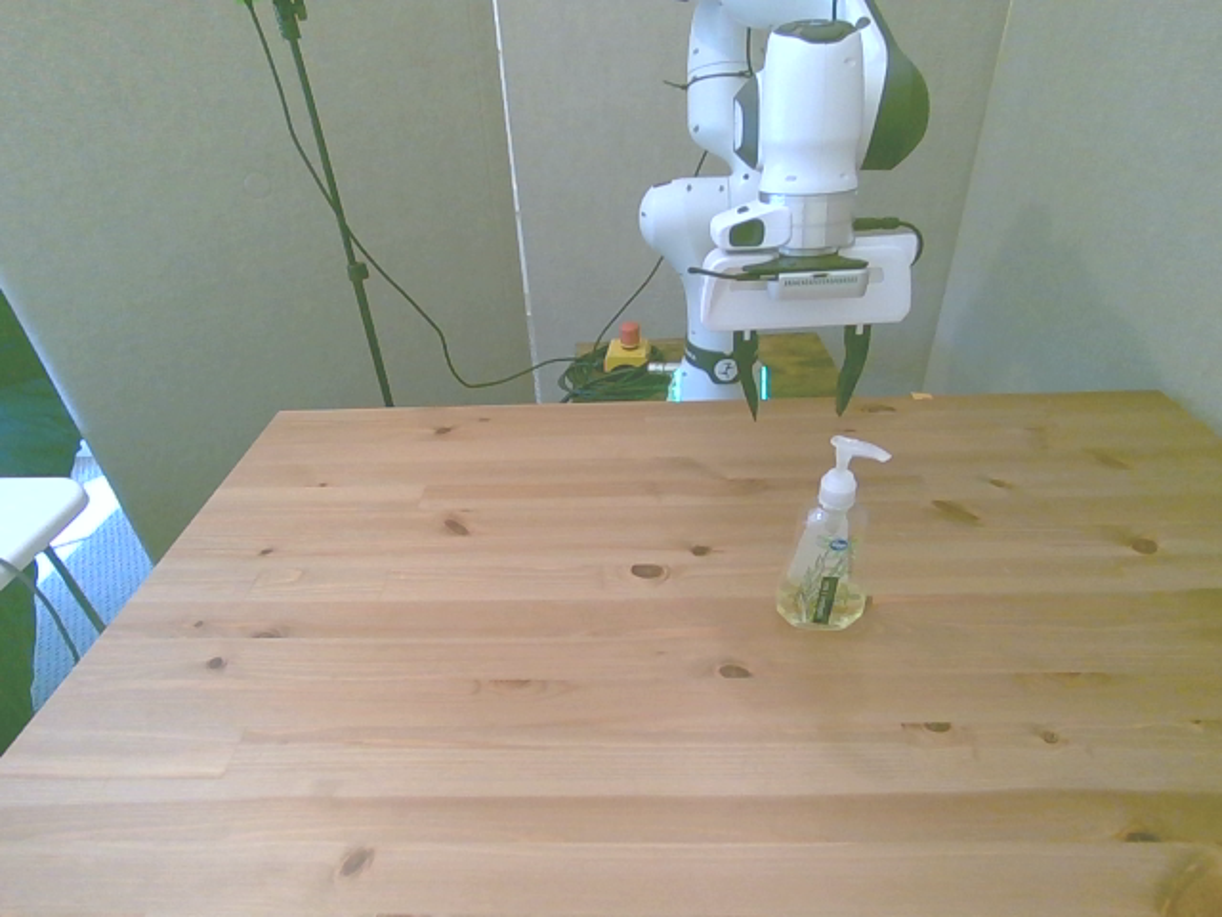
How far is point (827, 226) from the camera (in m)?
0.653
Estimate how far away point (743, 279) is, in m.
0.704
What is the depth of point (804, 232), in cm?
65.6
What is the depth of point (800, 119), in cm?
61.8
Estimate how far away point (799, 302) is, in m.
0.709
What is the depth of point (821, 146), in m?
0.624
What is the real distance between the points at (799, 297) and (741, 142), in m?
0.151
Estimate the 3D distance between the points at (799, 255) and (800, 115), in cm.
11.6
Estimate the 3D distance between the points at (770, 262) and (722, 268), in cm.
4.3
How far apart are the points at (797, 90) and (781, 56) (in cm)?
3.1
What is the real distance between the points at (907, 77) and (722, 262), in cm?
23.8
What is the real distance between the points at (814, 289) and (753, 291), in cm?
5.6
